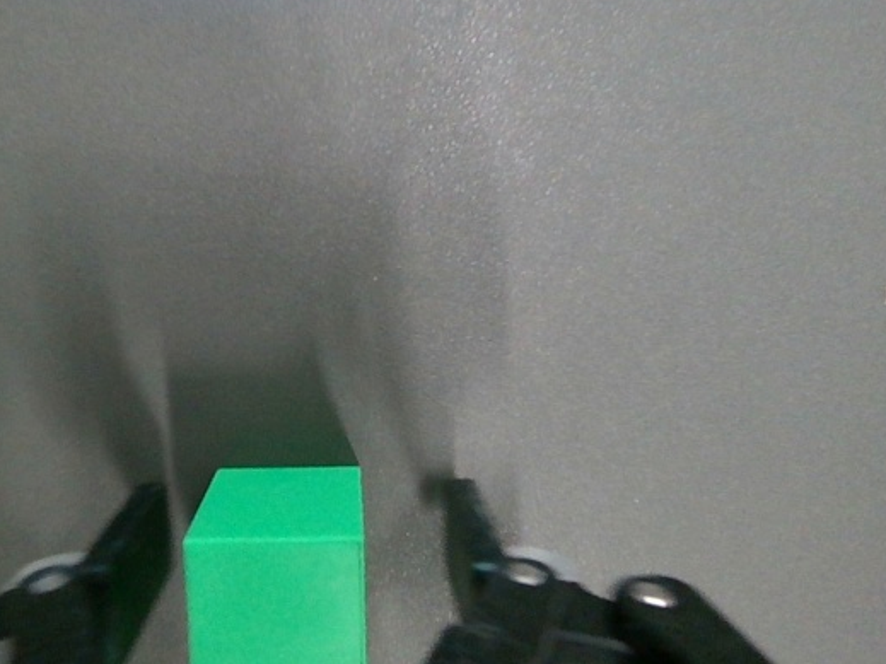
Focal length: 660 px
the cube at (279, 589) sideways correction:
3 mm to the left.
